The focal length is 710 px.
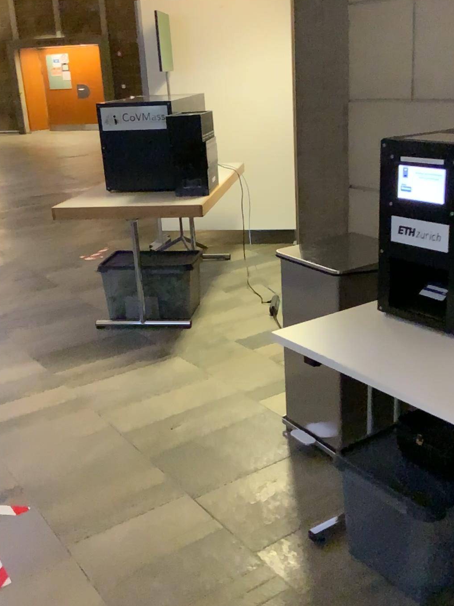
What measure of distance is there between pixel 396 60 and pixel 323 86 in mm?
396

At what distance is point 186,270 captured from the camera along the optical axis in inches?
177

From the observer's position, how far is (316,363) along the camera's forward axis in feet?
6.43

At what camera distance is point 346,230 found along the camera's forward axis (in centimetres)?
339

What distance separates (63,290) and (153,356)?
139cm

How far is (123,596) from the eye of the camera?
2.06m

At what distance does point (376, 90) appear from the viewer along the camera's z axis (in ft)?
9.96

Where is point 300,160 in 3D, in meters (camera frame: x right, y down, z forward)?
(0.35, -0.68, 3.38)

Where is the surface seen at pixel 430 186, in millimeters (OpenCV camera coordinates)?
(540, -308, 1857)

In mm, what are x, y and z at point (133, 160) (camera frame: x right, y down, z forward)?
(-551, -844, 4207)

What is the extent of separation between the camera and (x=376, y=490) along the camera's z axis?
6.34 ft

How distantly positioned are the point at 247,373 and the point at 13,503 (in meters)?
1.33

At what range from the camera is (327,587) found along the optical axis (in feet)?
6.66

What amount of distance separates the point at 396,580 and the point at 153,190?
2672 millimetres

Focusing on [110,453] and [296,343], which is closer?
[296,343]

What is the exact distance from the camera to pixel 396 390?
1.65 meters

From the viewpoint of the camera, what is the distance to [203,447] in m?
2.84

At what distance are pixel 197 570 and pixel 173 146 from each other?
2.59 metres

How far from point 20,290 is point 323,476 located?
9.86 feet
